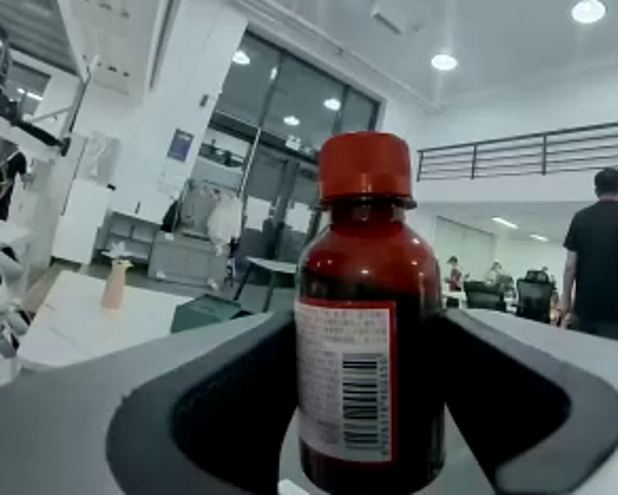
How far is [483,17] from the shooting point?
12.978 ft

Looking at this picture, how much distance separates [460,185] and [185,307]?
620.9 centimetres

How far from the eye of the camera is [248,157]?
213.06 inches

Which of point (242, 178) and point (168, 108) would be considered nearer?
point (168, 108)

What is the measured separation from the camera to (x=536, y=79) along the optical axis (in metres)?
4.664

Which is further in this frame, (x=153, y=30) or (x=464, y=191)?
(x=464, y=191)

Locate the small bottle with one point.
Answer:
(369, 312)

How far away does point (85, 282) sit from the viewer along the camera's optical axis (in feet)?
3.483

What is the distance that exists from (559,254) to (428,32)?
6.018m

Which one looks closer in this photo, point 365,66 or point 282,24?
point 282,24

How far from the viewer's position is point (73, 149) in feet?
11.752

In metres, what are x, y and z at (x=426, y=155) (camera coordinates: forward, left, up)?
(6.823, -2.700, 2.064)

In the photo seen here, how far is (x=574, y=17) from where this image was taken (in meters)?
2.876

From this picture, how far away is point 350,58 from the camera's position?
564.1 cm

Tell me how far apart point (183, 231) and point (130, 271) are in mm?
968

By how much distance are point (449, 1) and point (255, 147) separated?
427.3 cm

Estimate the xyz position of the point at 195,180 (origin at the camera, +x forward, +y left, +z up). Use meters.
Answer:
(4.883, 1.773, 0.970)

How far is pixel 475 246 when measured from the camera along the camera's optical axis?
780.4 cm
